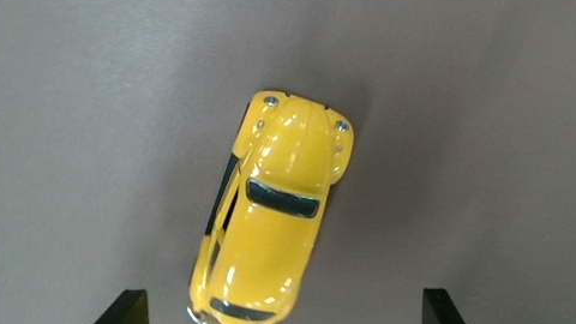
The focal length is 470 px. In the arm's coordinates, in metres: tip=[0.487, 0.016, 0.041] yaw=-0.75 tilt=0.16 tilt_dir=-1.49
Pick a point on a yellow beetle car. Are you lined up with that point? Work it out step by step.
Yellow beetle car: at (292, 149)
Spot straight below the gripper: (283, 271)
Gap right in the picture ≈ 0.006 m
Gap up in the picture ≈ 0.046 m
Picture right, in the arm's axes = (cos(yaw), sin(yaw)) = (cos(-0.75), sin(-0.75)) = (0.732, -0.682)
Picture up, in the arm's axes = (-sin(yaw), cos(yaw)) = (0.682, 0.732)
Move = gap right * picture right + gap up * picture up = 0.006 * (0.732, -0.682) + 0.046 * (0.682, 0.732) = (0.036, 0.030) m
Goal = tip + move = (0.487, 0.016) + (0.036, 0.030) = (0.523, 0.046) m
Distance to move = sqrt(0.036^2 + 0.030^2) = 0.047 m
Lined up (within 0.02 m)? 0.047 >= 0.02, so no
